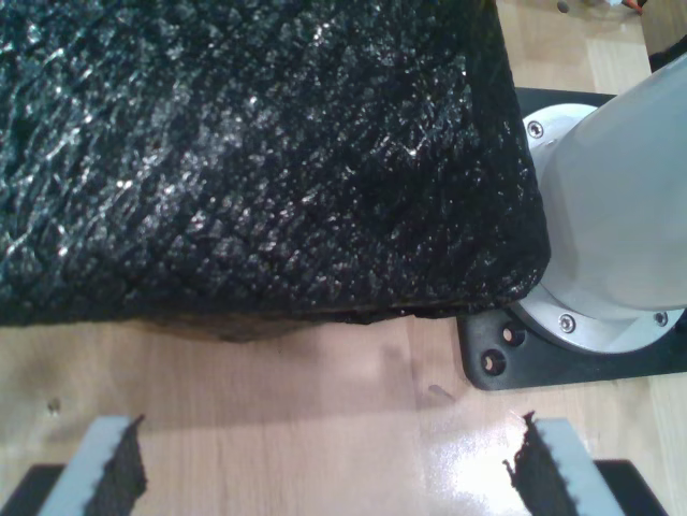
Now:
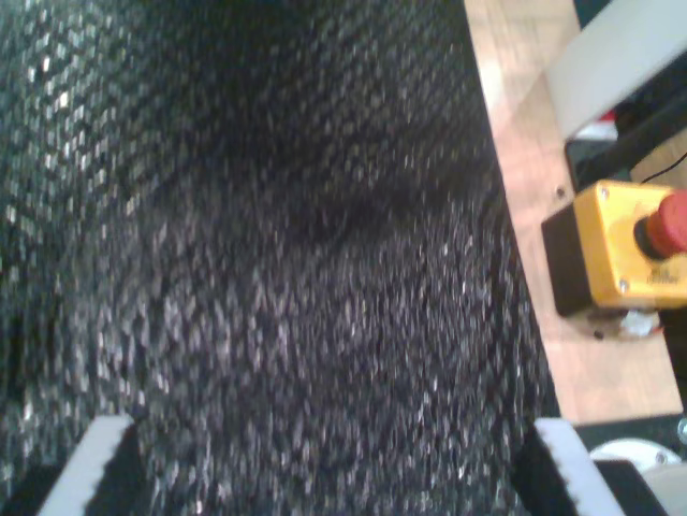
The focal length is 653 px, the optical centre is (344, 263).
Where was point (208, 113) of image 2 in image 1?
out of view
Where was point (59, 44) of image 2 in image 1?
out of view
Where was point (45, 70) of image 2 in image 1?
out of view
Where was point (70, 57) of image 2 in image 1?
out of view
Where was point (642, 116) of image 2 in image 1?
out of view
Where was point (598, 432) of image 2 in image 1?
[549, 102]
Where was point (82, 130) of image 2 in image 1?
out of view
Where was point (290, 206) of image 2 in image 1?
out of view
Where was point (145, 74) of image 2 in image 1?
out of view
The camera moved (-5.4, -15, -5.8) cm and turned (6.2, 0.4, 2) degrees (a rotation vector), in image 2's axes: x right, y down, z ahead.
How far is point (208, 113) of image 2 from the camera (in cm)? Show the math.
Match in image 1: out of view, so can't triangulate
Estimated depth ≈ 30.0 cm
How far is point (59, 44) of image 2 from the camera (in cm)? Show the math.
Match in image 1: out of view, so can't triangulate
Estimated depth ≈ 28.5 cm
